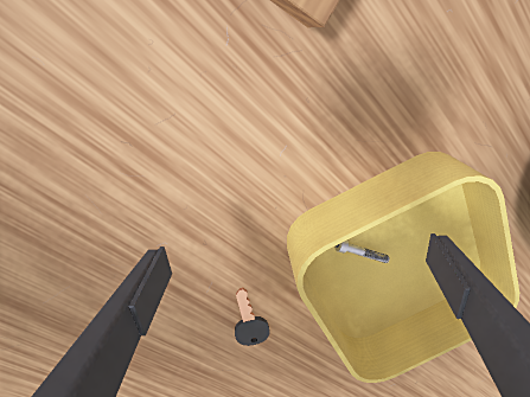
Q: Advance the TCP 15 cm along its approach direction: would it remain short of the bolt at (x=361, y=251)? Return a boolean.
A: false
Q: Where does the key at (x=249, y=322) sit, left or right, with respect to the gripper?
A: Left!
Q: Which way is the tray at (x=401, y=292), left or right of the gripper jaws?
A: right
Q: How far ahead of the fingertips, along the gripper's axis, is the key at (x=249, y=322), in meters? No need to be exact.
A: 0.06 m in the pointing direction.
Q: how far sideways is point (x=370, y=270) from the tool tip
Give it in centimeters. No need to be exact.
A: About 4 cm right, I think.
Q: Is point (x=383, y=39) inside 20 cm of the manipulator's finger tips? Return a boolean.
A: true
